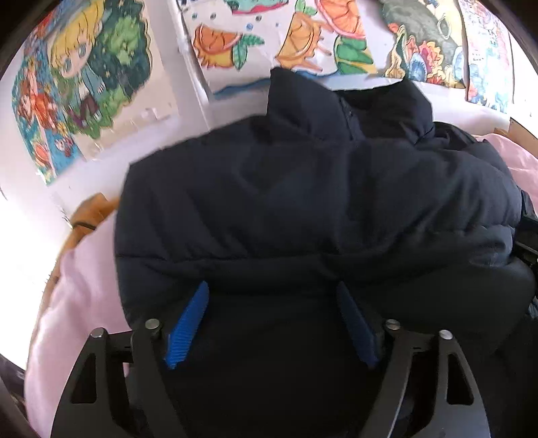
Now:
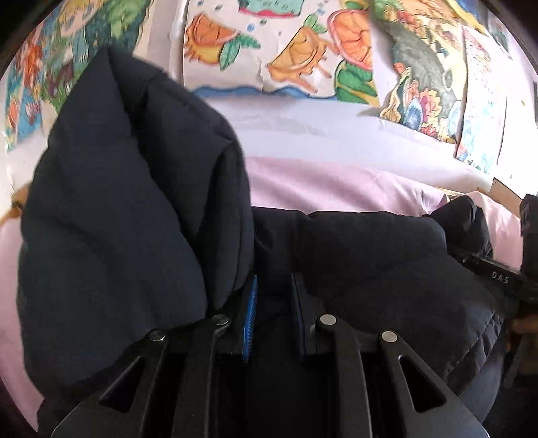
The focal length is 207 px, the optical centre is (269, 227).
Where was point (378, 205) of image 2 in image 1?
hidden
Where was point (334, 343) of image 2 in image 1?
on the gripper
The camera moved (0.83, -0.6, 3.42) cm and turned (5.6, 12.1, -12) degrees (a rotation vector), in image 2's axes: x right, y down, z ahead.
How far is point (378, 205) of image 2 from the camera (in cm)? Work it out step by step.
Match in image 1: hidden, so can't triangulate
Depth by eye: about 21.3 cm
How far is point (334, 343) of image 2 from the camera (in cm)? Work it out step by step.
Match in image 1: it moves with the camera, so can't triangulate
Depth by eye: about 5.7 cm
